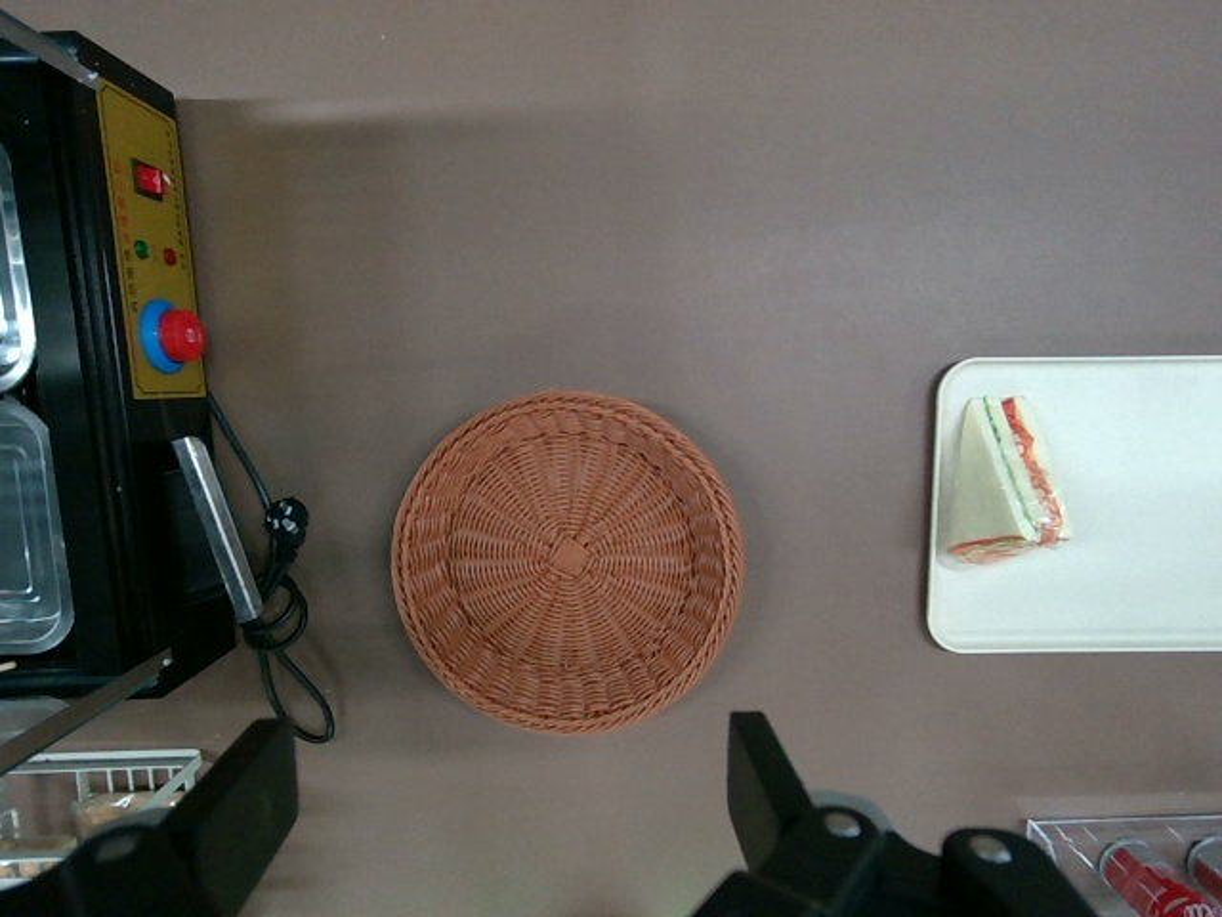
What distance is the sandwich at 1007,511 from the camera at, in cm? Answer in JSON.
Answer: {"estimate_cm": 59.3}
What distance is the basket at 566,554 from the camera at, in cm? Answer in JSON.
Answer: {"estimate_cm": 66.3}
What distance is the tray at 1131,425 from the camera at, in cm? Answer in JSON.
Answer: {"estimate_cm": 65.0}
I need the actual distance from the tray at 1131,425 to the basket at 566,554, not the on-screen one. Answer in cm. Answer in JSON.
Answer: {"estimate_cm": 51.3}
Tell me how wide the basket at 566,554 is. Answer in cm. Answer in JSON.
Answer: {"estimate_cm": 29.4}
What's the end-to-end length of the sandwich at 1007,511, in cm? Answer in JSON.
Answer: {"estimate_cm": 14.2}
